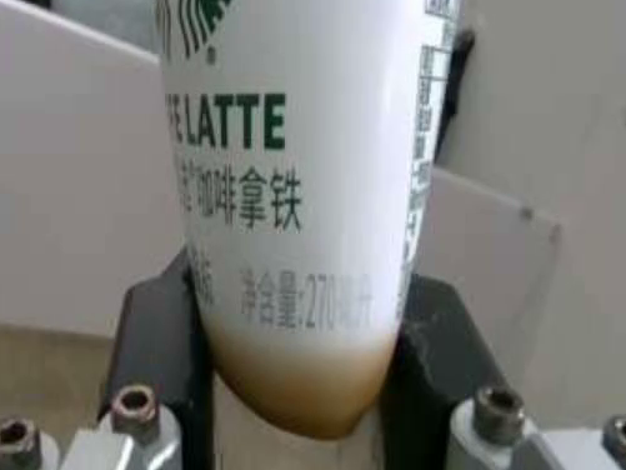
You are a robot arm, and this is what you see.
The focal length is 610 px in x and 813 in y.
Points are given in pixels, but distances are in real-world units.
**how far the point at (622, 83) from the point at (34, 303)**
I'd say 1.429 m.

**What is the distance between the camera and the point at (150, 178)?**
It's roughly 0.961 m from the lens.

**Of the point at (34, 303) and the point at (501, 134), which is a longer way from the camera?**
I'd go with the point at (501, 134).

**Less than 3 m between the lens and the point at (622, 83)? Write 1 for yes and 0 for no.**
1

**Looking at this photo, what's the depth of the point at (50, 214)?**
0.892 m, roughly.

